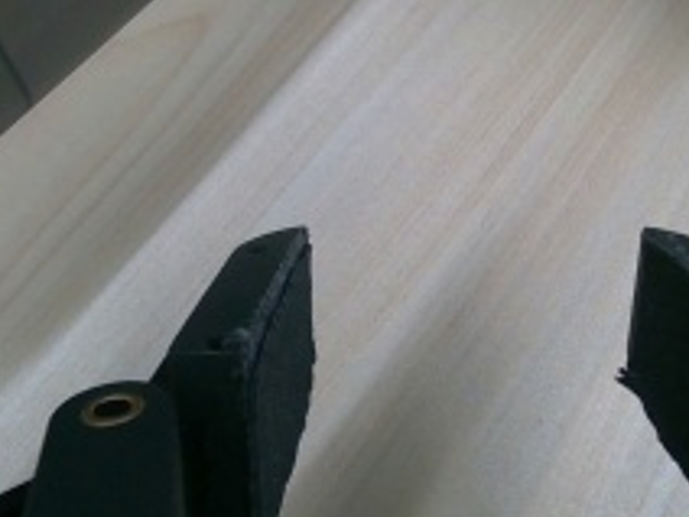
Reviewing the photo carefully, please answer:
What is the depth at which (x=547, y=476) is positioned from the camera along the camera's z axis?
14.7cm

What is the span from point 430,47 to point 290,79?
0.039 m

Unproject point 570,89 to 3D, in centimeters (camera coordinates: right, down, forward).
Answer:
(6.1, -4.5, 18.3)

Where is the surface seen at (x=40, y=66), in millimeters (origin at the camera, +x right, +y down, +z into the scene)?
(-69, -44, 168)

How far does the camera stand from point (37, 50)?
164 millimetres

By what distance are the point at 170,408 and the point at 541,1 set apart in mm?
169

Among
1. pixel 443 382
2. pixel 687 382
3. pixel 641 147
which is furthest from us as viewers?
pixel 641 147

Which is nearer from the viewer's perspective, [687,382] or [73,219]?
[687,382]

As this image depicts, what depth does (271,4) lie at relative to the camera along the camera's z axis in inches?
7.50

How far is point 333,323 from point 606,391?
0.063m

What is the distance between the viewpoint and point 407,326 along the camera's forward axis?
0.158 metres

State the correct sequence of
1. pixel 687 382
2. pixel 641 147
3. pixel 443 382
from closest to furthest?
pixel 687 382, pixel 443 382, pixel 641 147

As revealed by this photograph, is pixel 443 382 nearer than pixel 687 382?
No

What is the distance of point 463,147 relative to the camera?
176 mm

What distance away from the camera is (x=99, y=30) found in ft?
0.583

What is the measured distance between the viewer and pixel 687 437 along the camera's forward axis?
0.083 meters

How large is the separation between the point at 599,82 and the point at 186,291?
0.393 ft

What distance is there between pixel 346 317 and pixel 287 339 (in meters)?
0.071

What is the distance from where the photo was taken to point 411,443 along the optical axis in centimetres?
14.9

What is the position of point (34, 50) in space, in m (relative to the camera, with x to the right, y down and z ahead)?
(-0.069, -0.047, 0.162)

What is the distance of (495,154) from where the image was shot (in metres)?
0.175

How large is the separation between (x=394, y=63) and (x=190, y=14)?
0.182 feet

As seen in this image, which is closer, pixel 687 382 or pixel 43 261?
pixel 687 382
